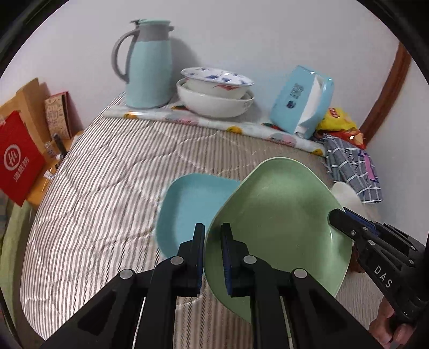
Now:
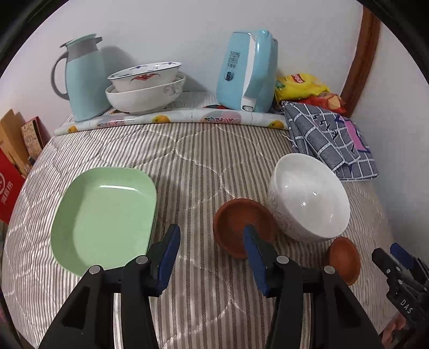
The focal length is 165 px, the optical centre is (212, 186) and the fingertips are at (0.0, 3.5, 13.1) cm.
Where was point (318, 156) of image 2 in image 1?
[347, 182]
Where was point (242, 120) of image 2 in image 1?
[296, 145]
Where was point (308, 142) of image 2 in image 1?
[341, 171]
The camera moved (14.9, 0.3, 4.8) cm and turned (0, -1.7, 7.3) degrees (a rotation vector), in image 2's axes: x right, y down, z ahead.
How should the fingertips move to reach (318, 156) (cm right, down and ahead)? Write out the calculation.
Match in image 1: (347, 182)
Lens distortion: too large to triangulate
Depth: about 25.1 cm
Right of the camera: about 19.4 cm
Down from the camera: about -5.5 cm
From the fingertips = (right, down, depth) - fingertips = (19.4, -5.5, 25.1) - (0.0, 3.5, 13.1) = (19.4, -9.0, 12.0) cm
If I closed now, would that point be between the fingertips? no
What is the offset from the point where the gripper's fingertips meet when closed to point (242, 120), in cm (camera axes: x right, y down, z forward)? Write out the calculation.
Match in image 1: (296, 145)
Lens distortion: too large to triangulate
Depth: about 31.8 cm
Right of the camera: about 6.4 cm
Down from the camera: about -13.6 cm
From the fingertips = (right, down, depth) - fingertips = (6.4, -13.6, 31.8) - (0.0, 3.5, 13.1) = (6.4, -17.1, 18.7) cm
If I closed now, would that point be between the fingertips? no
